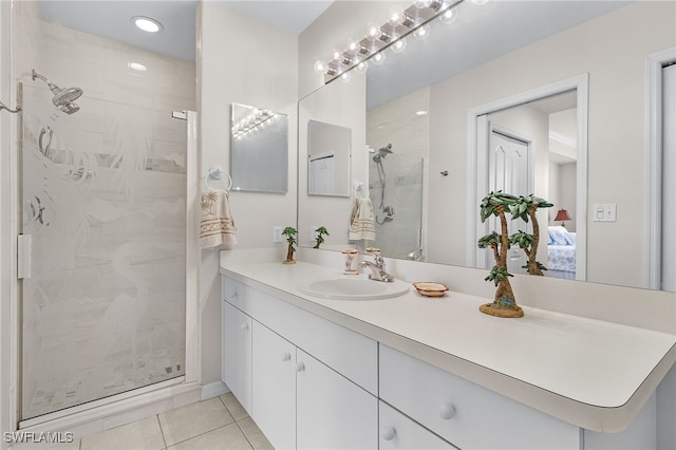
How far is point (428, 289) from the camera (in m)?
1.181
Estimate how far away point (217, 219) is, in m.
1.816
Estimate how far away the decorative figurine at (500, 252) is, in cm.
97.9
